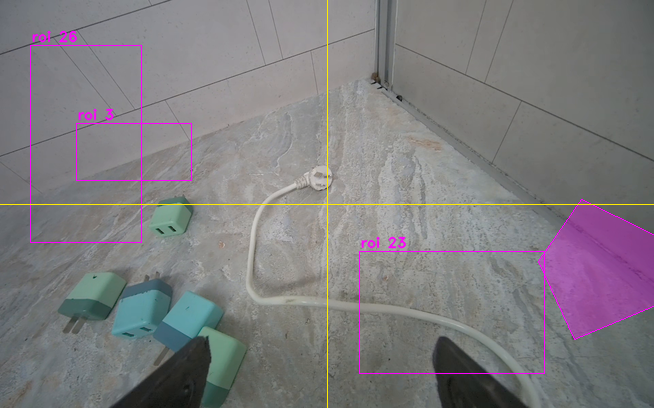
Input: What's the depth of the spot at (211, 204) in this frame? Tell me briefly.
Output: The distance between the lens and the spot at (211, 204) is 344 millimetres.
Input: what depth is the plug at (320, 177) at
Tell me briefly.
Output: Along the camera's viewing axis, the plug at (320, 177) is 308 millimetres out.
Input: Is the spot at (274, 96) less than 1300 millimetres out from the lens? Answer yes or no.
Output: Yes
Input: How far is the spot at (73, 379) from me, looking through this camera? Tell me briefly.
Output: The z-distance from the camera to the spot at (73, 379) is 224 millimetres.
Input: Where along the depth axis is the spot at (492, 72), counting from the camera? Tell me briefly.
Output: The spot at (492, 72) appears at a camera distance of 311 millimetres.
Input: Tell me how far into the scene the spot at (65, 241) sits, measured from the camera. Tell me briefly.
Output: The z-distance from the camera to the spot at (65, 241) is 359 millimetres.
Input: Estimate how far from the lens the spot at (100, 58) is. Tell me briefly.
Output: The spot at (100, 58) is at a depth of 395 millimetres.
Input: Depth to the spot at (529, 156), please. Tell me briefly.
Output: The spot at (529, 156) sits 296 millimetres from the camera.
